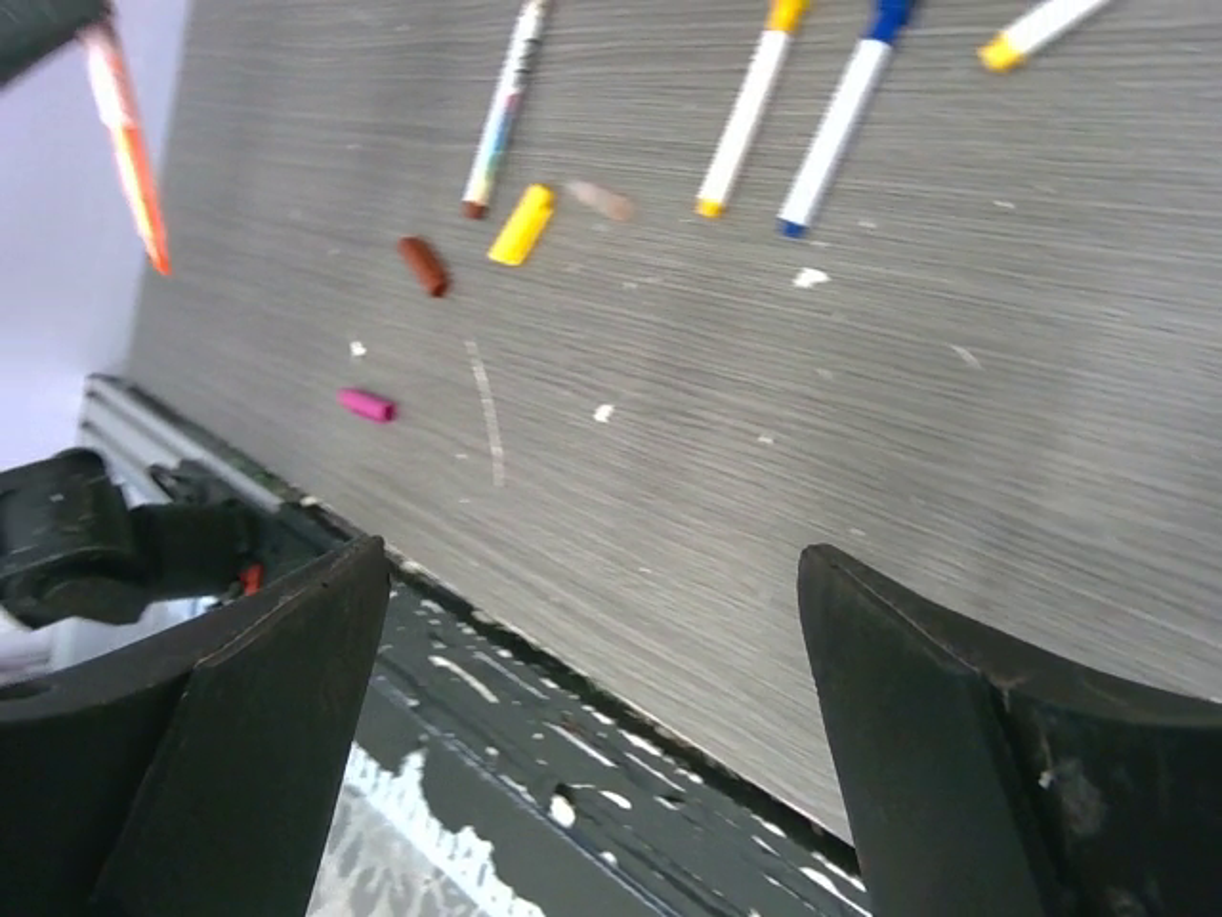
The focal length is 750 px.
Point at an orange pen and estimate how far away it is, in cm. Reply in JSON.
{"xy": [107, 67], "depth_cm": 22.2}
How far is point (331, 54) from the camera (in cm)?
47.7
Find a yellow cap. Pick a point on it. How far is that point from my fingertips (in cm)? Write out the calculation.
Where the fingertips would meet: pixel (589, 557), depth ≈ 14.9 cm
Yellow cap: pixel (531, 211), depth ≈ 35.7 cm
Forward = object depth - fingertip depth = 35.7 - 14.9 = 20.8 cm
Right of the fingertips ≈ -3.1 cm
Down from the fingertips ≈ -14.0 cm
Straight-line distance = sqrt(forward^2 + right^2 + down^2) = sqrt(20.8^2 + (-3.1)^2 + (-14.0)^2) = 25.3 cm
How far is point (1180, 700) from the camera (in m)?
0.071
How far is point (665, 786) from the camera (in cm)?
31.4
